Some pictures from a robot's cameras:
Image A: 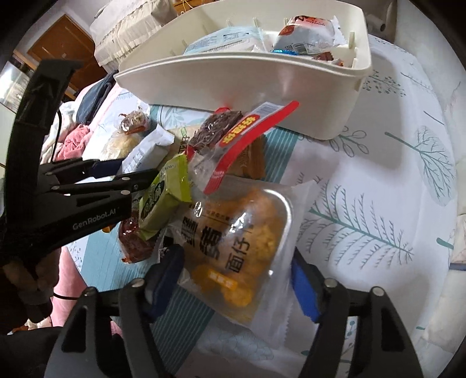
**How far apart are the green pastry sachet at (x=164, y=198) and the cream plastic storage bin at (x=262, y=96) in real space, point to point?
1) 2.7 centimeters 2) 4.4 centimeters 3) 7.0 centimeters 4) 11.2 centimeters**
4

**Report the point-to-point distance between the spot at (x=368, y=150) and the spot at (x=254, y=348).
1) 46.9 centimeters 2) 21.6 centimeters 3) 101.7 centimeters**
2

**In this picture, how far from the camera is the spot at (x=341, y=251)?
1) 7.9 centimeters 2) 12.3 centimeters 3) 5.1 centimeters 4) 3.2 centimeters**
2

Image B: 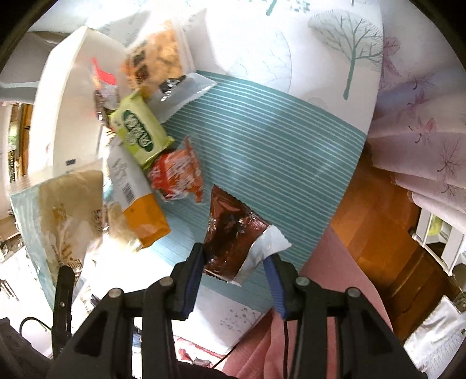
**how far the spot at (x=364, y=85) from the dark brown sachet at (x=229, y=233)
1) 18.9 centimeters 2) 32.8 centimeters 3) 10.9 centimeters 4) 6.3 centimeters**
1

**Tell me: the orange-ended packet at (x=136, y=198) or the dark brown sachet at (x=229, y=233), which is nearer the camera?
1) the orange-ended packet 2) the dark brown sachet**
2

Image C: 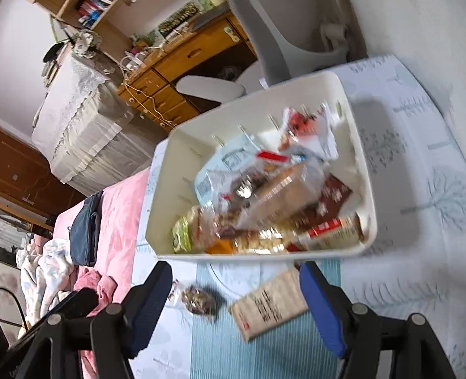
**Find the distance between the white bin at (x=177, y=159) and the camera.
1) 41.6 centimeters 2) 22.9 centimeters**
1

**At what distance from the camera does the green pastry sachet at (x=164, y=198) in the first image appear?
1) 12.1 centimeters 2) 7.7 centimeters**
1

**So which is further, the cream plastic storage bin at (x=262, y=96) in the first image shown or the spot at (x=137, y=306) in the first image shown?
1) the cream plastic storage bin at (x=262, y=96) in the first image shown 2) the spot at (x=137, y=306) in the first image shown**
1

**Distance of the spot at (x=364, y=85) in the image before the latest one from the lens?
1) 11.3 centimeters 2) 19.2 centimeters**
1

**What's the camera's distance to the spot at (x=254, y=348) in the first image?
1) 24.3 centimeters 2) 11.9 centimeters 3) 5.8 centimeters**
2

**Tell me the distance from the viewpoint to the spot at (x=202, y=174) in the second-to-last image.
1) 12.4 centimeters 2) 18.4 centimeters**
2

